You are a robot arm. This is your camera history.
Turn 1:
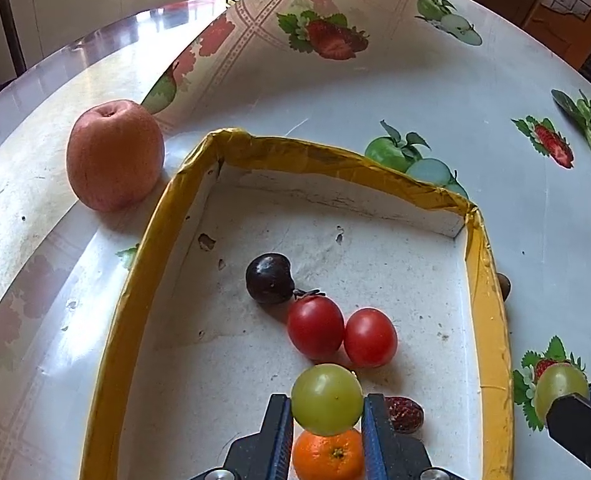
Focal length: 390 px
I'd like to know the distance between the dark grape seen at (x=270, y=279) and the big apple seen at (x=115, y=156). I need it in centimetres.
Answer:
12.0 centimeters
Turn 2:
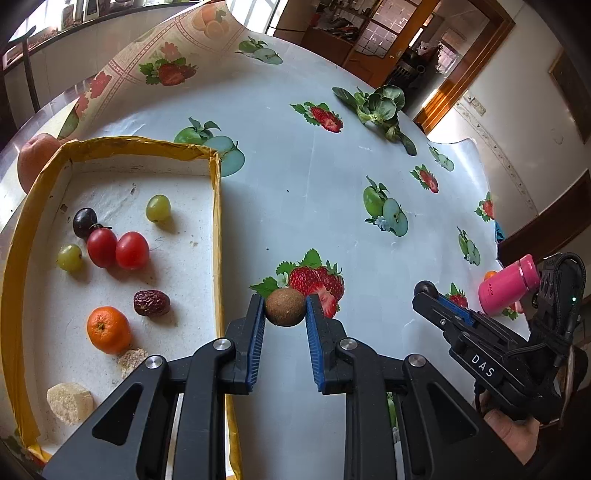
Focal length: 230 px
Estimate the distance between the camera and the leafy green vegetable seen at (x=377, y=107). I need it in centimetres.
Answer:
37.6 centimeters
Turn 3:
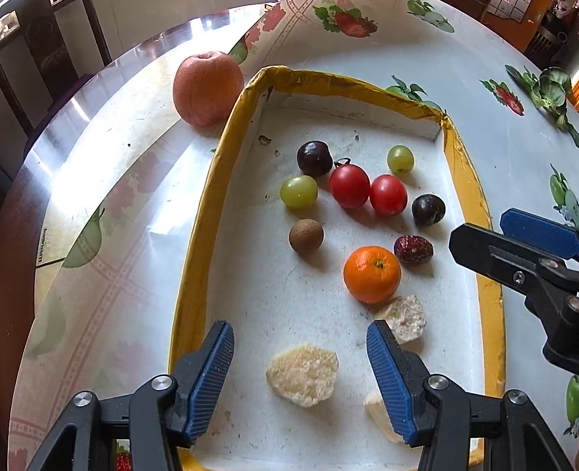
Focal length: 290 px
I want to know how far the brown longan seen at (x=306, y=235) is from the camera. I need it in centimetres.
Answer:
17.5 centimeters
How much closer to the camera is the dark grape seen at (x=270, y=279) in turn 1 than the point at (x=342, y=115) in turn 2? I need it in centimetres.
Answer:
14.5 centimeters
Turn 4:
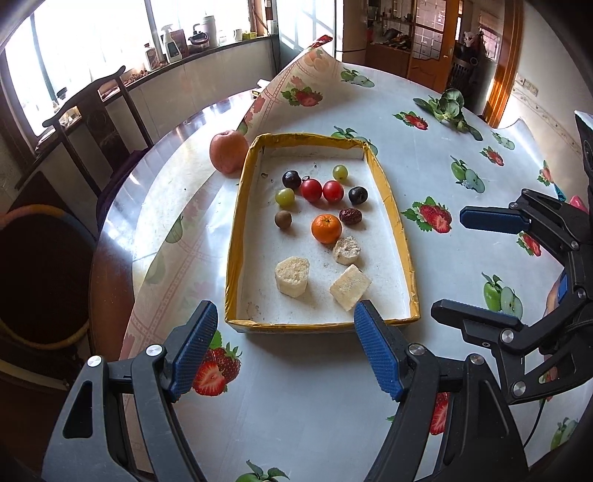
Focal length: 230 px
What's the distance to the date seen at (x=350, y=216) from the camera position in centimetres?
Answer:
27.4 centimeters
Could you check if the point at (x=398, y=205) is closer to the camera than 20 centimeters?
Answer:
nope
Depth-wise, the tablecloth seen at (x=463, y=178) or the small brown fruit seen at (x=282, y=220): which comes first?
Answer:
the small brown fruit
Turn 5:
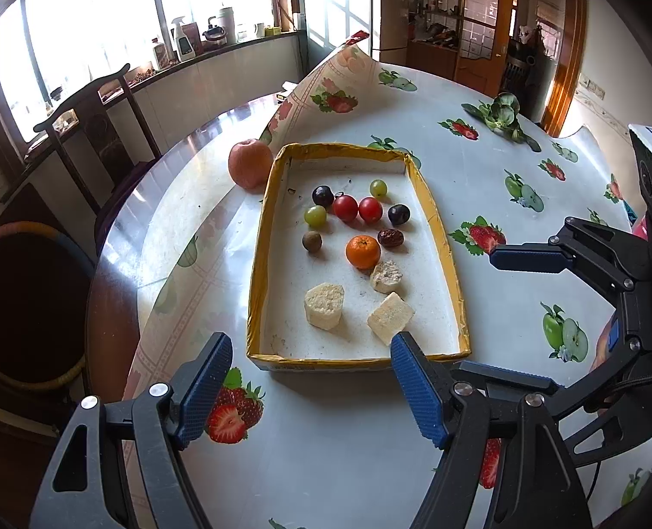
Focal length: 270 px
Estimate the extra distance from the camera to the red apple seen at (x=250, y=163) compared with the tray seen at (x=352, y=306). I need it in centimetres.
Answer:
7.6 centimeters
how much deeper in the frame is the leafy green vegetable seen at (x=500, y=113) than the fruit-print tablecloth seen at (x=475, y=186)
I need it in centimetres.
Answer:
7.8 centimeters
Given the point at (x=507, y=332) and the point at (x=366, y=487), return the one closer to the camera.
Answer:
the point at (x=366, y=487)
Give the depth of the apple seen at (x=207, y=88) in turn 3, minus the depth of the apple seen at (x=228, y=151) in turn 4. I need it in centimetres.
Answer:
-11.7 centimeters
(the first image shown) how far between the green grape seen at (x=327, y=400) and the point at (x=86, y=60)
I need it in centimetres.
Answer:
51.9 centimeters
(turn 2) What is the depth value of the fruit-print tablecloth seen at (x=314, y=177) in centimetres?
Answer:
27.3 centimeters
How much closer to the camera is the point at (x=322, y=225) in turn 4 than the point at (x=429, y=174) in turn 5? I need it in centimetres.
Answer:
12.2 centimeters
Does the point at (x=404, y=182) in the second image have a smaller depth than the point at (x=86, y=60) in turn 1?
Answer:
yep
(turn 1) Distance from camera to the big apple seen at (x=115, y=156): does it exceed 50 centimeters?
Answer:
nope
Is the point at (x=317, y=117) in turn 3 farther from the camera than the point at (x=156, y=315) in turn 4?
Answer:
yep
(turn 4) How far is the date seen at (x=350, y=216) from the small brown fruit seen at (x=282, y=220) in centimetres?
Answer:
8.4 centimeters
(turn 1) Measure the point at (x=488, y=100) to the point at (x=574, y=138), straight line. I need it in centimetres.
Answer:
13.7 centimeters
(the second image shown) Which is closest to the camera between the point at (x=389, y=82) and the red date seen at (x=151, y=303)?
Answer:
the red date seen at (x=151, y=303)
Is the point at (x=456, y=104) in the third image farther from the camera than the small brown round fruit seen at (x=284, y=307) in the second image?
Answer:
yep
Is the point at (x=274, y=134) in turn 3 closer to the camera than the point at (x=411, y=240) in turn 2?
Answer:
yep
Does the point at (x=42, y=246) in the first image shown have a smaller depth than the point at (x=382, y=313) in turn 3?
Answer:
nope
